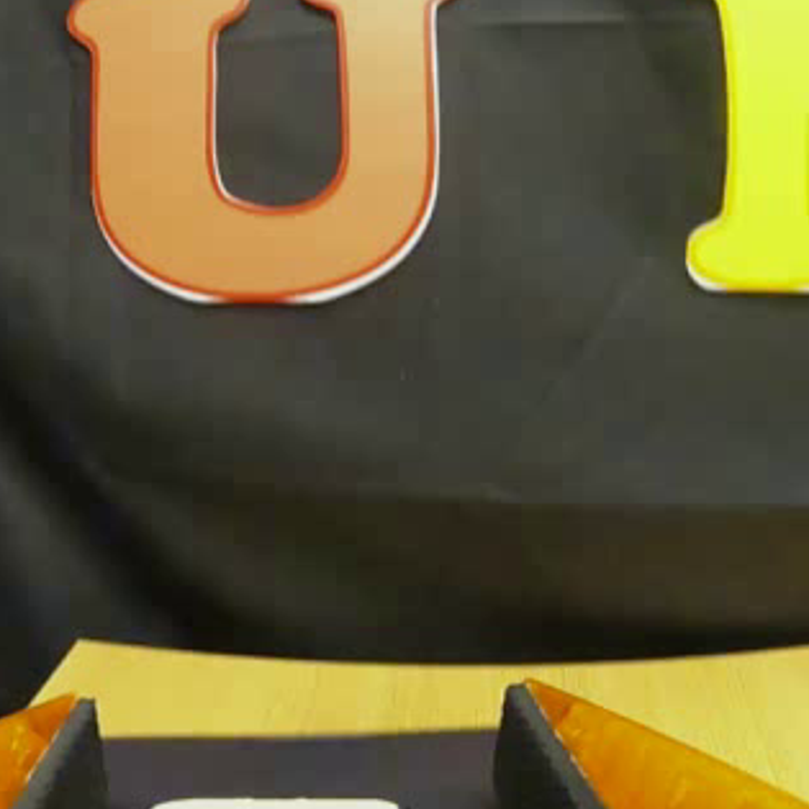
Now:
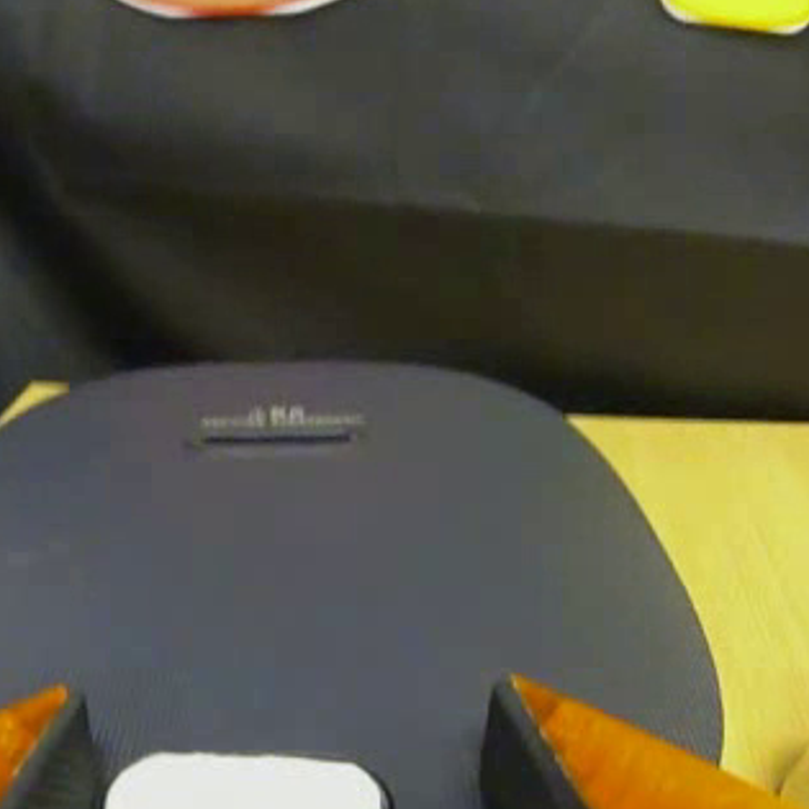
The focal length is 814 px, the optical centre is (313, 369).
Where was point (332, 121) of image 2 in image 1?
[363, 408]
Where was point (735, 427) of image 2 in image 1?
[760, 656]
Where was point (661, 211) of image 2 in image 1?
[687, 482]
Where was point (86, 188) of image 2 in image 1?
[123, 460]
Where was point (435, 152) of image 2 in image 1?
[465, 437]
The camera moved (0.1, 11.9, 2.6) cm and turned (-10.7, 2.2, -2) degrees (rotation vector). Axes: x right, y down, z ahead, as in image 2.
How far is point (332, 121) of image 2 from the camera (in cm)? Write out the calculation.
Match in image 1: (363, 408)
Lens distortion: too large to triangulate
Depth ≈ 53.3 cm
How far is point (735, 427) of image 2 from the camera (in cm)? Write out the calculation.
Match in image 1: (760, 656)
Lens distortion: too large to triangulate
Depth ≈ 58.9 cm
